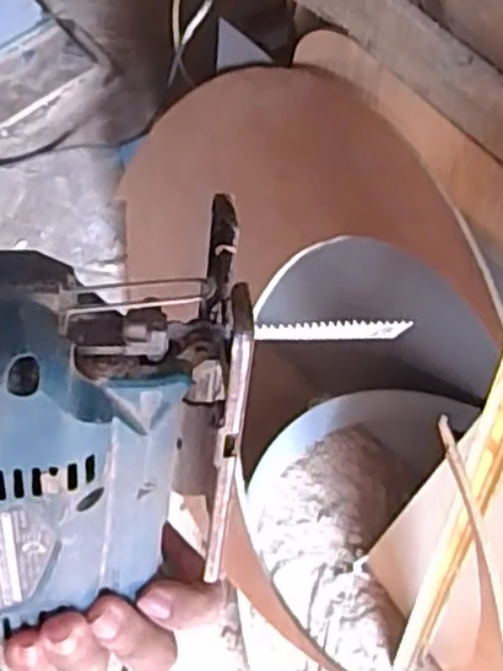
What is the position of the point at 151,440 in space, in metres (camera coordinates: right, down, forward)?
(-0.035, 0.037, 0.281)

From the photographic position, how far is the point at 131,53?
1.66 m

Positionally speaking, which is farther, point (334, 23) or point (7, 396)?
point (334, 23)

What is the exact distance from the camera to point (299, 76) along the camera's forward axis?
38.03 inches

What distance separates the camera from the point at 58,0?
174.8 centimetres

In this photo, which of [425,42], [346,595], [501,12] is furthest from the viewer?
[346,595]

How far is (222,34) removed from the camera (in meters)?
1.06

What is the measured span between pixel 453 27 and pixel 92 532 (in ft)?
2.06

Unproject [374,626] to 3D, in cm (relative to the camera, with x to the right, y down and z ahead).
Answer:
(18.2, 42.3, 117.7)

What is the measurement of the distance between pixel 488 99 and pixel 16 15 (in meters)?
1.30

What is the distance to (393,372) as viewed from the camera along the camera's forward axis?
1174mm

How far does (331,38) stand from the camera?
90.8 centimetres

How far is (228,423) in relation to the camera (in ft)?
0.82

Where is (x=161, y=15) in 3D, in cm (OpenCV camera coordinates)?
(-20.1, -71.2, 168.6)

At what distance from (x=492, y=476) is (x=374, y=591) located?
0.58 m

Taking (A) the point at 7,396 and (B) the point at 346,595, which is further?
(B) the point at 346,595

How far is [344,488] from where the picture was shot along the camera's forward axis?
127.1 centimetres

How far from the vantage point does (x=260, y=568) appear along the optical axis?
1076 millimetres

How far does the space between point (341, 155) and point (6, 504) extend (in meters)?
0.73

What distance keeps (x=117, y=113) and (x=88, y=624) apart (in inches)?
55.11

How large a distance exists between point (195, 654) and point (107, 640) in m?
0.90

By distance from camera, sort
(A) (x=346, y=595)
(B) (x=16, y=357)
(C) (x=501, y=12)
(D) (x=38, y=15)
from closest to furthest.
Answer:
1. (B) (x=16, y=357)
2. (C) (x=501, y=12)
3. (A) (x=346, y=595)
4. (D) (x=38, y=15)

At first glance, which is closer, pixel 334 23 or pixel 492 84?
pixel 492 84
